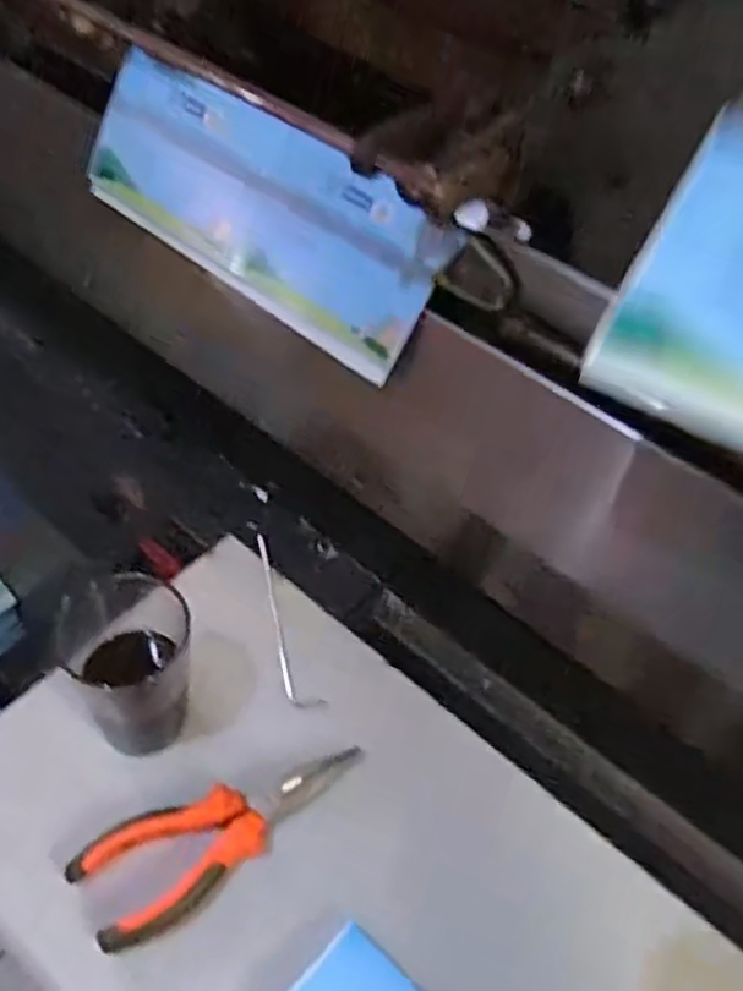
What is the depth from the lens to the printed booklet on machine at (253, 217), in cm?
57.7
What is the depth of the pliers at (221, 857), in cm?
43.4
